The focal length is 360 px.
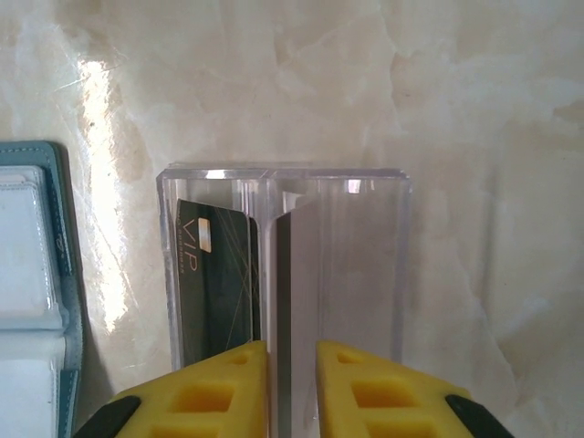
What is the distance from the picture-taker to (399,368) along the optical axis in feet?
0.243

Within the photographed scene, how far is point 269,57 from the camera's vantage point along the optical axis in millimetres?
138

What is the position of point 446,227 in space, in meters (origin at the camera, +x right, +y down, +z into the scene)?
(0.062, 0.002, 0.144)

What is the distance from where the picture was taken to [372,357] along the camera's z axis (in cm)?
8.0

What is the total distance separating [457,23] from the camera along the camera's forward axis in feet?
0.432

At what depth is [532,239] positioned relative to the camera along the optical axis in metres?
0.143

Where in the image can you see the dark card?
(214, 274)

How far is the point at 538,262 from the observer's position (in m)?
0.144

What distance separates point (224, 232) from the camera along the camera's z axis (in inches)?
4.25

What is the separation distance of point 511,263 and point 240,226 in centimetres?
11.4

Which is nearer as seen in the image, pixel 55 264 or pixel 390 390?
pixel 390 390

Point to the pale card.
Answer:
(298,274)

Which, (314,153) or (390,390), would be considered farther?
(314,153)

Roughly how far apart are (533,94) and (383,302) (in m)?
0.099

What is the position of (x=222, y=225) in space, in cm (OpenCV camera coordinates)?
(-2.1, 0.1, 10.8)

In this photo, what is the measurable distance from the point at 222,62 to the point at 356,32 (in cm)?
5.3

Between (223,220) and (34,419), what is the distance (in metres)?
0.129

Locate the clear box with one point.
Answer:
(361, 265)

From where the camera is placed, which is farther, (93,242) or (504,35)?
(93,242)

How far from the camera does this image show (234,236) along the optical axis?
10.4 cm
